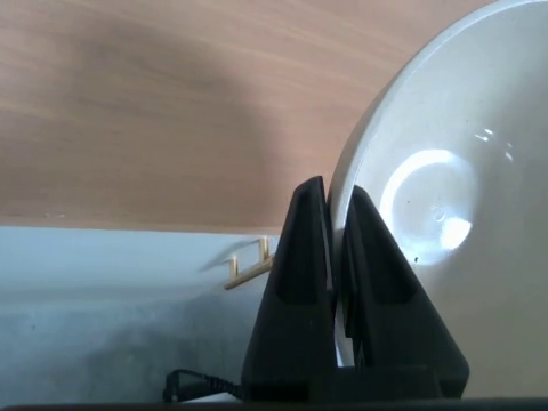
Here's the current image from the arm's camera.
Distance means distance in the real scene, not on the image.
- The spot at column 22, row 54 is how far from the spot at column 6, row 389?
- 78.5 centimeters
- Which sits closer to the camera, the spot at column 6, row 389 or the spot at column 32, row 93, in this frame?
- the spot at column 32, row 93
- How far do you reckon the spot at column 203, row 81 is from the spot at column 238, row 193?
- 9.0 centimeters
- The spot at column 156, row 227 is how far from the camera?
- 24.6 centimeters
